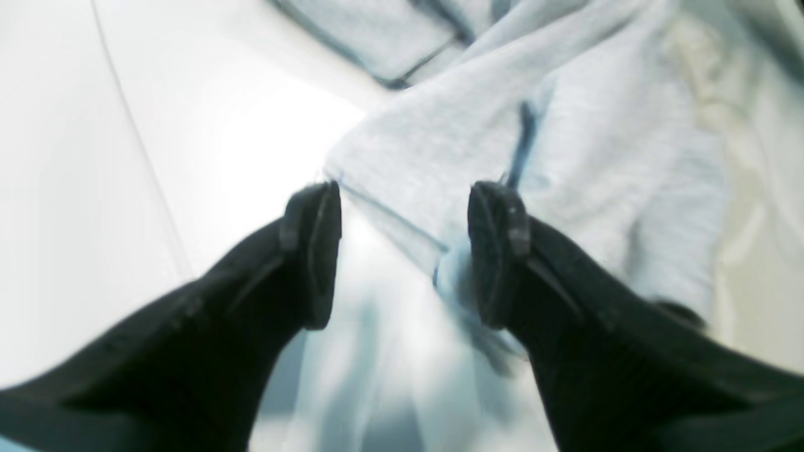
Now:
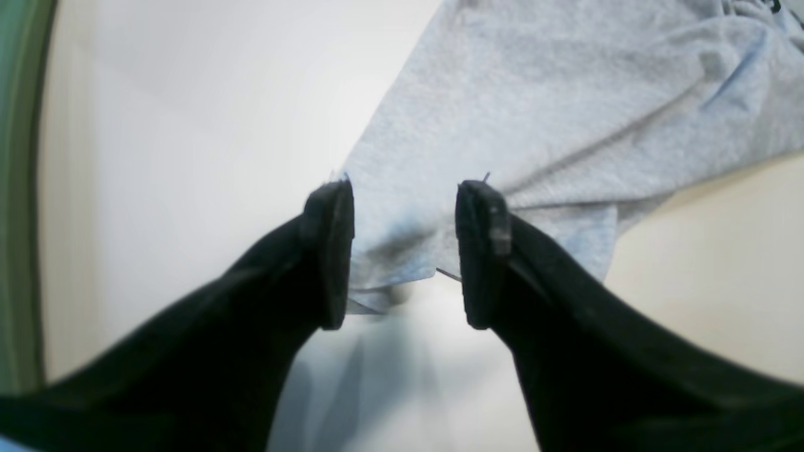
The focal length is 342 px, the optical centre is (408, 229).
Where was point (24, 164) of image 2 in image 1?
out of view
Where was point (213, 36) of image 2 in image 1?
out of view
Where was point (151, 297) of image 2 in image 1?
out of view
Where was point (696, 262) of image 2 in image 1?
hidden
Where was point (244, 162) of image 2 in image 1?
out of view
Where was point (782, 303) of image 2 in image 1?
hidden
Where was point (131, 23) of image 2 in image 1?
out of view
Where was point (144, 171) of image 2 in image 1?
out of view
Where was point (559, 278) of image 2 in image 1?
on the gripper
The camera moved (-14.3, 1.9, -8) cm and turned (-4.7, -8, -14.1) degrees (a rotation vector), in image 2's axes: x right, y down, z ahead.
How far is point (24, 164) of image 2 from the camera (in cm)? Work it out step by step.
Match in image 1: out of view, so can't triangulate
Depth by eye ≈ 21.8 cm
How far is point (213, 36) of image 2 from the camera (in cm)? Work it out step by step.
Match in image 1: out of view, so can't triangulate
Depth by eye ≈ 24.2 cm
